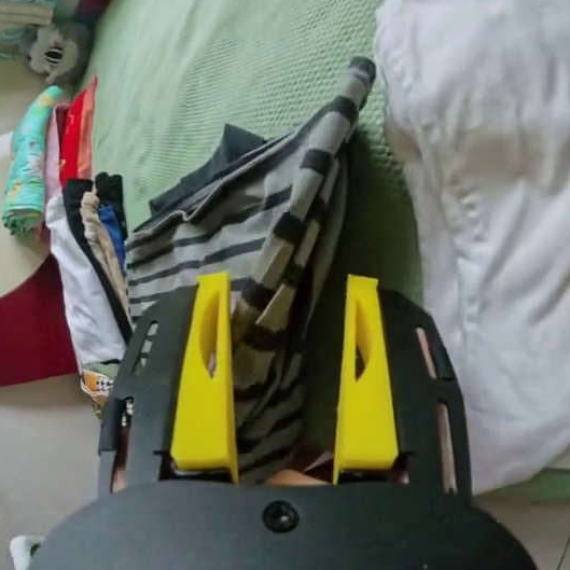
Point x=251, y=130 or point x=520, y=349, farther from camera? -> Point x=251, y=130.
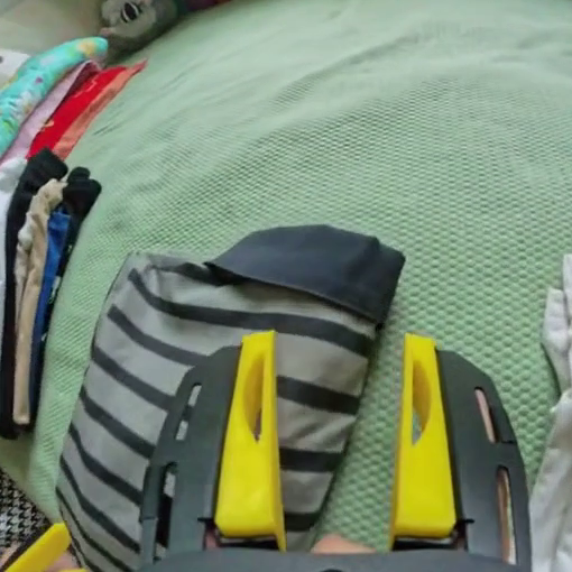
Point x=324, y=163 or point x=439, y=176, farther from camera? -> Point x=324, y=163.
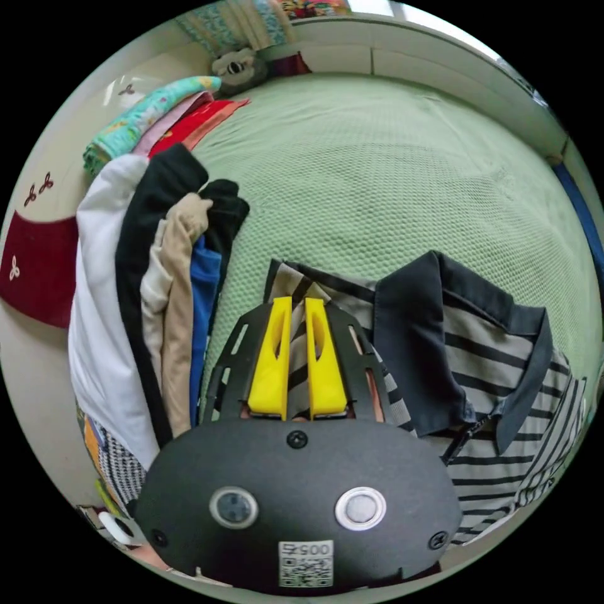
Point x=274, y=175 or point x=222, y=181, farther from camera? -> Point x=274, y=175.
